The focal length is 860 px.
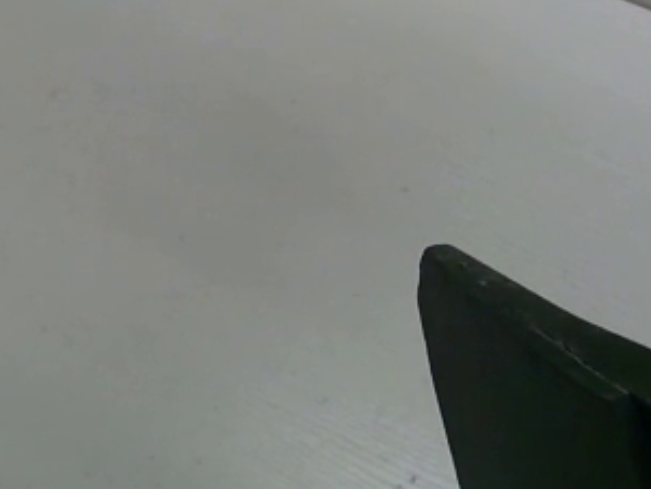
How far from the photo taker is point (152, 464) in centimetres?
38.8

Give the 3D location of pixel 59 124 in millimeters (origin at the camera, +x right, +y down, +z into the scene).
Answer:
(-142, -64, 440)

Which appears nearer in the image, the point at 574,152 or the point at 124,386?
the point at 124,386

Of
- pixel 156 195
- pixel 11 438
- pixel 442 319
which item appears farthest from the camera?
pixel 156 195

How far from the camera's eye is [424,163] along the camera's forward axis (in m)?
0.449

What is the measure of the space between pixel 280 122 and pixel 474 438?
33.8cm

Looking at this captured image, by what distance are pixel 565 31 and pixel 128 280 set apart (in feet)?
0.897

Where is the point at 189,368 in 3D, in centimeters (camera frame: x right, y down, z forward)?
(-6.5, 5.8, 40.4)

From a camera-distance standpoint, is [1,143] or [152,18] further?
[152,18]

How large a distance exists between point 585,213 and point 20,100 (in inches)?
11.76

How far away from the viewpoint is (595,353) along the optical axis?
101 mm

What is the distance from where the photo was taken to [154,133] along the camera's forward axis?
0.443 metres

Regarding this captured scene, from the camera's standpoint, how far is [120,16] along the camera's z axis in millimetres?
466

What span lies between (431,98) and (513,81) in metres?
0.046

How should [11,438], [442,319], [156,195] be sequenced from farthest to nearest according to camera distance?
[156,195], [11,438], [442,319]

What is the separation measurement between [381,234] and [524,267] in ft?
0.229

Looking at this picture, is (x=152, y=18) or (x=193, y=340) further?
(x=152, y=18)

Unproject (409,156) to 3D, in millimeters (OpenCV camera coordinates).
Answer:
(42, -46, 450)

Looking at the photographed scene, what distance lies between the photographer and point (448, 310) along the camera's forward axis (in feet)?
0.456

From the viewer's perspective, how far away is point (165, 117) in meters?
0.446

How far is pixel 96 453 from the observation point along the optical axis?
0.388m

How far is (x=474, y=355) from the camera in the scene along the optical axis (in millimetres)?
127

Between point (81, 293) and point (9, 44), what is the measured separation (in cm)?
15.4
